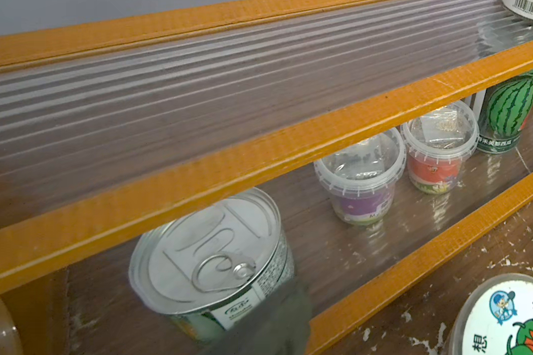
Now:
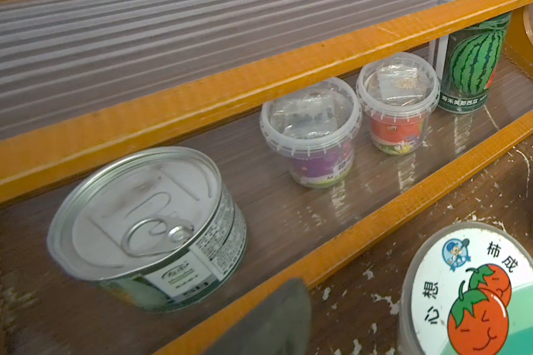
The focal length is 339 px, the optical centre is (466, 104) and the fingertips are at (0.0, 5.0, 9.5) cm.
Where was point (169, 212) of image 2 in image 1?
[233, 249]
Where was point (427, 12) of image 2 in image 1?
[477, 64]
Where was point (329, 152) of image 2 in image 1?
[377, 193]
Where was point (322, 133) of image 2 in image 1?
[371, 174]
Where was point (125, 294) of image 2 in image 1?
[190, 327]
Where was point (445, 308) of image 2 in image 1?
out of view
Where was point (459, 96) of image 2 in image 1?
[493, 137]
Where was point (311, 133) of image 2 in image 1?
[360, 173]
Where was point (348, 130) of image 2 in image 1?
[394, 172]
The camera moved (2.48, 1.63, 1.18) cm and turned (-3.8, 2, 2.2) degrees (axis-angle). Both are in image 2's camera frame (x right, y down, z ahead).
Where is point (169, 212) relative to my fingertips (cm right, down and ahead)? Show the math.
Match in image 1: (233, 249)
Lens distortion: small
Corrected for the turn = (233, 249) rotated by (3.8, -2, -2.2) degrees = (227, 235)
Parallax in x = 227 - 169 = 58 px
Pixels from centre = 227 - 466 = -239 px
Depth = (focal length · move right - pixels from centre · move ahead) / parallax = (339 · 2.48 - (-239) · 1.18) / 58 = (840.72 - (-282.02)) / 58 = 1122.74 / 58 = 19.4 cm
Right of the camera ≈ -17.1 cm
Down from the camera ≈ 5.8 cm
Offset = (right, down, depth) - fingertips = (-17.1, 5.8, 19.4) - (0.0, 5.0, 9.5) = (-17.1, 0.8, 9.9) cm
Would the fingertips close on that exact spot? no
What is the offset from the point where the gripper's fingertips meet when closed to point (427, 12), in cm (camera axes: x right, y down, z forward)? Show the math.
Match in image 1: (477, 64)
Lens distortion: small
Corrected for the turn = (477, 64) rotated by (3.8, -2, -2.2) degrees = (463, 41)
Parallax in x = 463 - 427 = 36 px
Pixels from centre = 463 - 466 = -3 px
Depth = (focal length · move right - pixels from centre · move ahead) / parallax = (339 · 2.48 - (-3) · 1.18) / 36 = (840.72 - (-3.54)) / 36 = 844.26 / 36 = 23.5 cm
Right of the camera ≈ -2.7 cm
Down from the camera ≈ -6.0 cm
Offset = (right, down, depth) - fingertips = (-2.7, -6.0, 23.5) - (0.0, 5.0, 9.5) = (-2.7, -11.0, 14.0) cm
Would the fingertips close on that exact spot? no
